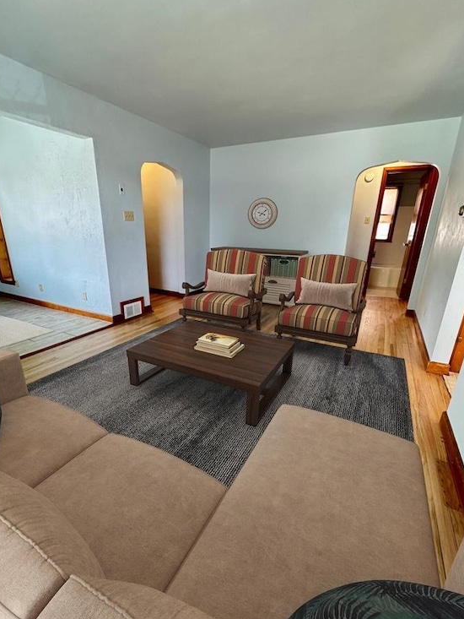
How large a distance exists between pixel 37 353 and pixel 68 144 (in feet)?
8.16

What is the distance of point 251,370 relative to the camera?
208 centimetres

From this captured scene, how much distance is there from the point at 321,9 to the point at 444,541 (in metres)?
3.09

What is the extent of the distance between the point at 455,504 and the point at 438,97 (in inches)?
148

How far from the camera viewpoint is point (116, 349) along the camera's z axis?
3164mm

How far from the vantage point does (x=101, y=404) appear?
2188 millimetres

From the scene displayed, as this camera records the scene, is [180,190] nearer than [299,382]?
No

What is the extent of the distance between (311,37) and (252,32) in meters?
0.44

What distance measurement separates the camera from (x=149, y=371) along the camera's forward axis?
105 inches

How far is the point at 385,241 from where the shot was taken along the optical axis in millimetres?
7352

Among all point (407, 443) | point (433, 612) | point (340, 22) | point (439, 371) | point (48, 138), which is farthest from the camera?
point (48, 138)

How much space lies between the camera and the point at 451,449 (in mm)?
1787

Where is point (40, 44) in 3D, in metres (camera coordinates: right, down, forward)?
(-1.51, -2.07, 2.39)

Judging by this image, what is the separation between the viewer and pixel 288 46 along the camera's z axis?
7.96 ft

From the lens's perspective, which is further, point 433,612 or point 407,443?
point 407,443

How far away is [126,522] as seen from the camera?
890 millimetres

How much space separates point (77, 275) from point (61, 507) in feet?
12.3

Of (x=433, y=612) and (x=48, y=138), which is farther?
(x=48, y=138)

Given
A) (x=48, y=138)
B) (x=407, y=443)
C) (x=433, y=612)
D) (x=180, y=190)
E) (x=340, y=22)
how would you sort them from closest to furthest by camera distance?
1. (x=433, y=612)
2. (x=407, y=443)
3. (x=340, y=22)
4. (x=48, y=138)
5. (x=180, y=190)

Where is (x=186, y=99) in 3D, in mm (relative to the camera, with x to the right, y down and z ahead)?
(-511, -2283, 3352)

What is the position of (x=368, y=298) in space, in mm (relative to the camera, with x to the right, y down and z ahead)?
(2668, -191, 5944)

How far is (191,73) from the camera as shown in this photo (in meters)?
2.80

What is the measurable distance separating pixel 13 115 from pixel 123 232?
1509mm
